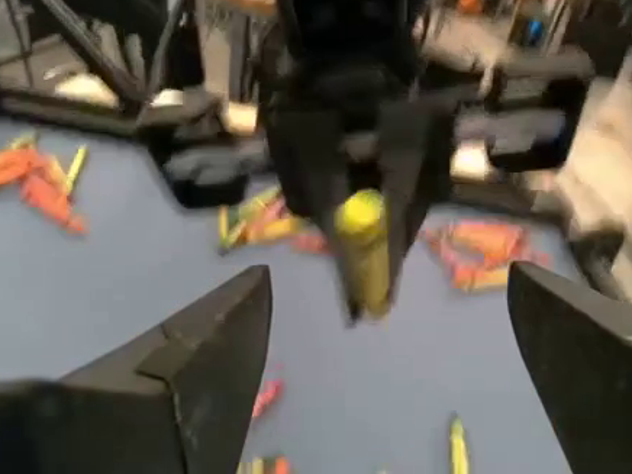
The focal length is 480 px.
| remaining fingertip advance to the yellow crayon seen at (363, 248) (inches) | 1.4 |
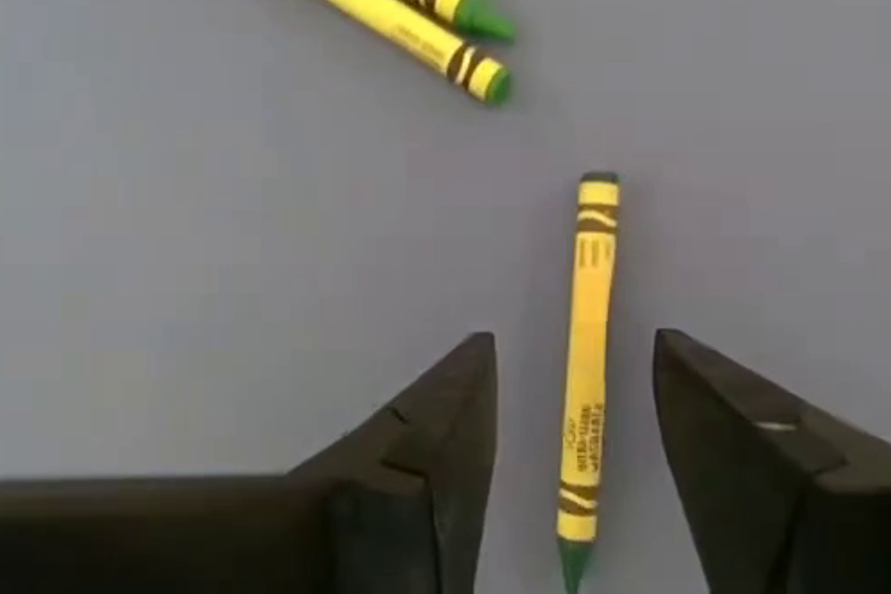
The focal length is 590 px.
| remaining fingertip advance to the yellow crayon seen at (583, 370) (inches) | 0.5 |
